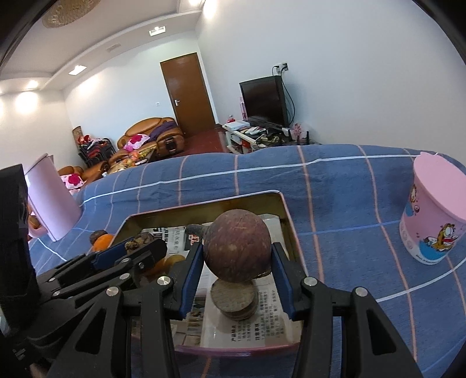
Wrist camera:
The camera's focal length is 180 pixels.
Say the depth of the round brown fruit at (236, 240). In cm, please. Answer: 9.7 cm
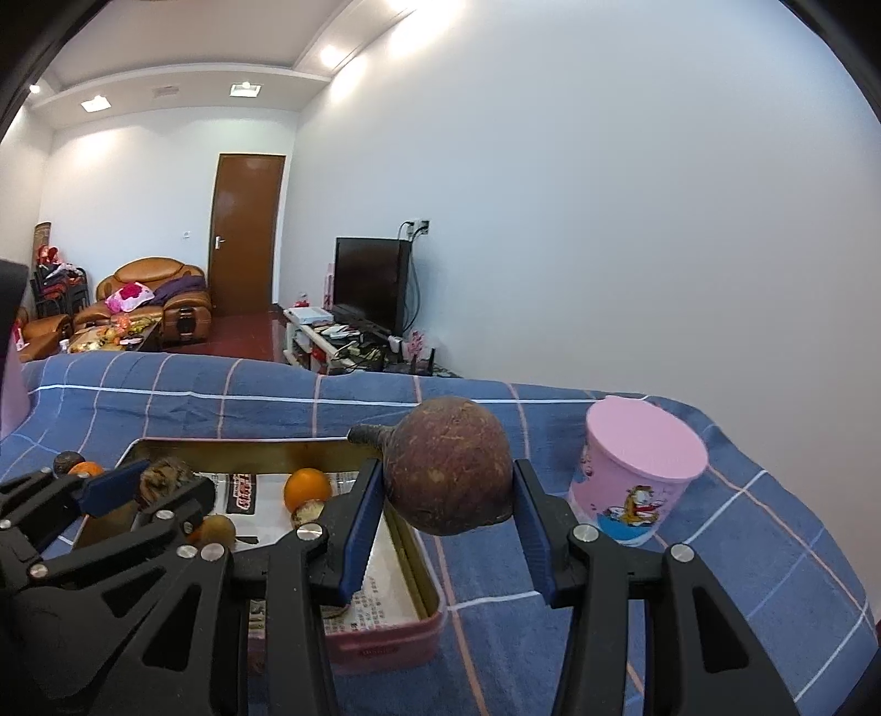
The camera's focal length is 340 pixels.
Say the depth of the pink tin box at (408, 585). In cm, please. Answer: 16.9 cm
